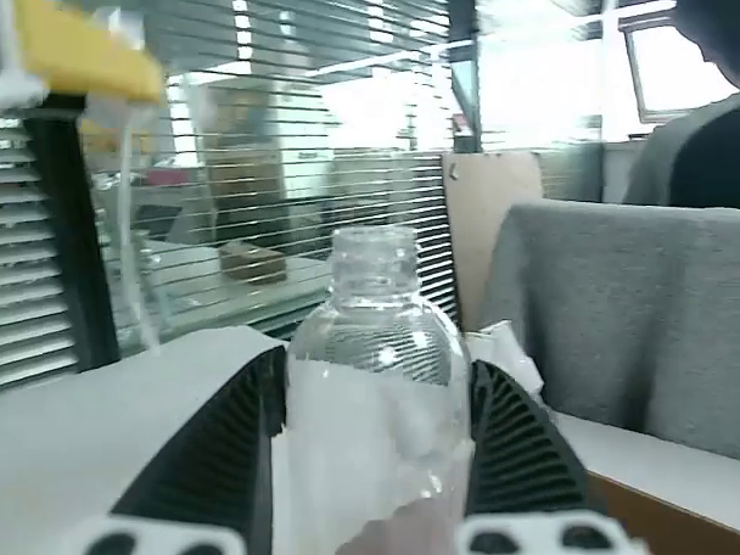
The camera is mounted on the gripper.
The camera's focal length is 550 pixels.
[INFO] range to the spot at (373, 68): 43 in.
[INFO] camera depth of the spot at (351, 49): 41 in.
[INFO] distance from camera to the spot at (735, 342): 18 in.
